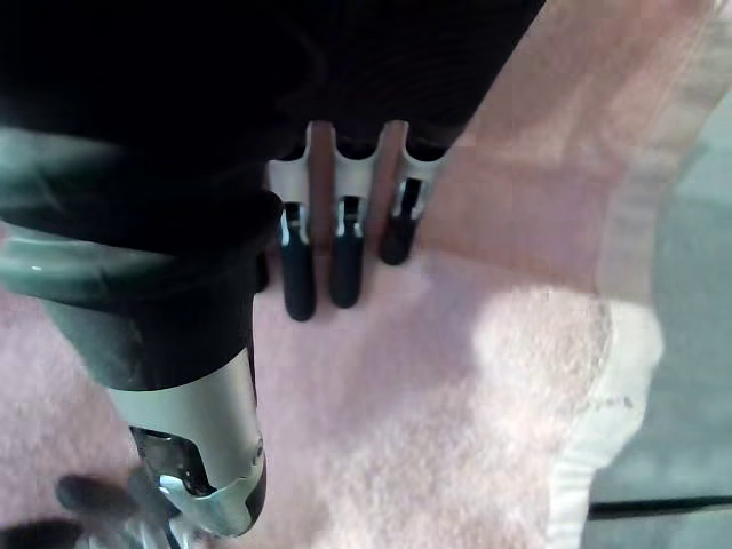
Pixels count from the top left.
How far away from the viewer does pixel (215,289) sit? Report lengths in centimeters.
approx. 6.1 centimeters
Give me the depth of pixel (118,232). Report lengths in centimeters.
approx. 5.0 centimeters
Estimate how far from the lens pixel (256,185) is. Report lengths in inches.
approx. 2.3 inches
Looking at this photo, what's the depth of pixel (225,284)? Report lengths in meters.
approx. 0.062 meters
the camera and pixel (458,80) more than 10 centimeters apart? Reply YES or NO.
NO
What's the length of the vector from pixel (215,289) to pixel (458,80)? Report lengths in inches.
approx. 2.2 inches
